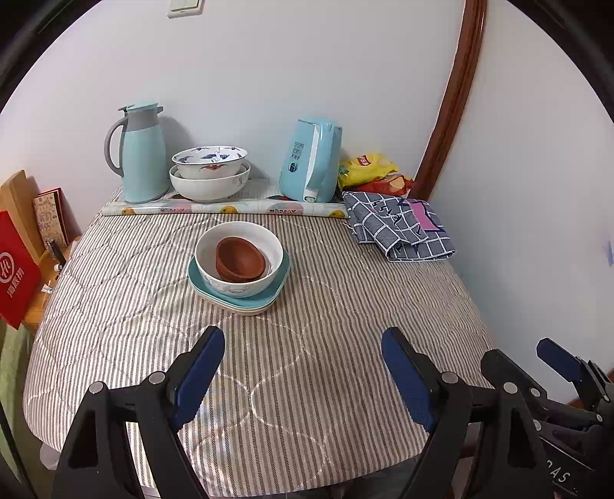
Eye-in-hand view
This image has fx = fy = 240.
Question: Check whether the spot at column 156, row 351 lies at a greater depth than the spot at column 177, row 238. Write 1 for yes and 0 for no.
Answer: 0

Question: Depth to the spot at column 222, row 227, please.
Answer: I'd say 34.0 centimetres.

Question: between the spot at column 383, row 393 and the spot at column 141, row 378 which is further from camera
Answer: The spot at column 383, row 393 is more distant.

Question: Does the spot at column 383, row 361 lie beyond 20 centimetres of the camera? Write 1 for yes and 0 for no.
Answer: 1

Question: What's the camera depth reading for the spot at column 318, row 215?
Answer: The depth is 53.1 centimetres.

